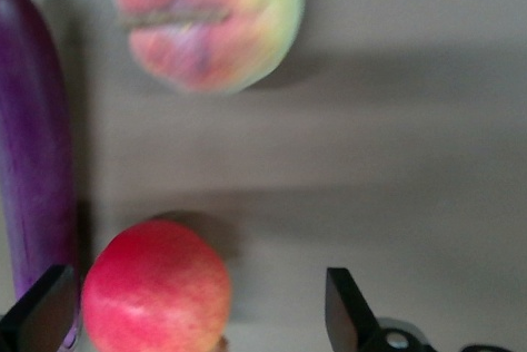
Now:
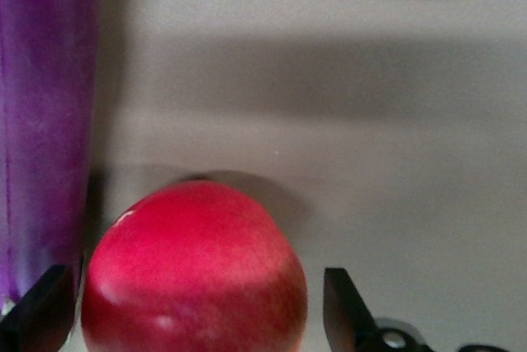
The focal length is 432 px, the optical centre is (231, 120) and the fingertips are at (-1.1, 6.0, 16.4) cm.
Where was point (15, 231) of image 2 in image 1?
[32, 266]
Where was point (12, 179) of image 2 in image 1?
[27, 234]
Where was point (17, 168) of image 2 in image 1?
[29, 227]
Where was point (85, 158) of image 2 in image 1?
[72, 214]
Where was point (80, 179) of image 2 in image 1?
[70, 228]
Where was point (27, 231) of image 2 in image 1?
[39, 266]
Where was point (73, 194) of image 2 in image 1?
[67, 238]
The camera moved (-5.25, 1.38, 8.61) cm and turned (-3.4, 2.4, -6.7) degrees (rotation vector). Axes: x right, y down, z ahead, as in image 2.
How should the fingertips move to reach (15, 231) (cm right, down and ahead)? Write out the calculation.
In image 1: (32, 266)
Lens distortion: small, but the point shifts too little to triangulate reliably
Estimated depth ≈ 15.3 cm
Right of the camera ≈ -7.8 cm
Down from the camera ≈ 3.9 cm
From the fingertips = (right, down, depth) - fingertips = (-7.8, 3.9, 15.3) - (-1.1, 6.0, 16.4) = (-6.7, -2.1, -1.1) cm
Is that point where the fingertips would close? no
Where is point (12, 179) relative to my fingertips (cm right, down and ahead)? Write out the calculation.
In image 1: (27, 234)
Lens distortion: small, but the point shifts too little to triangulate reliably
Estimated depth ≈ 14.6 cm
Right of the camera = (x - centre x) * depth / focal length = (12 - 231) * 14.6 / 432 = -7.4 cm
Down from the camera = (y - centre y) * depth / focal length = (179 - 120) * 14.6 / 432 = 2.0 cm
From the fingertips = (right, down, depth) - fingertips = (-7.4, 2.0, 14.6) - (-1.1, 6.0, 16.4) = (-6.3, -4.0, -1.8) cm
Is that point where the fingertips would close? no
